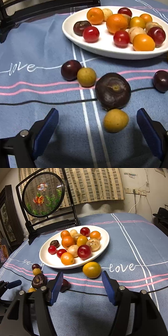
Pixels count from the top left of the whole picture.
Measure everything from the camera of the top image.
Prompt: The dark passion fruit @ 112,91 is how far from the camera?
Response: Roughly 133 millimeters.

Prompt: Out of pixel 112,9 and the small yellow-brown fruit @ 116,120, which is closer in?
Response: The small yellow-brown fruit @ 116,120.

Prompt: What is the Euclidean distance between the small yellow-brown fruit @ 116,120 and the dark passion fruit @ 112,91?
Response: Roughly 35 millimeters.

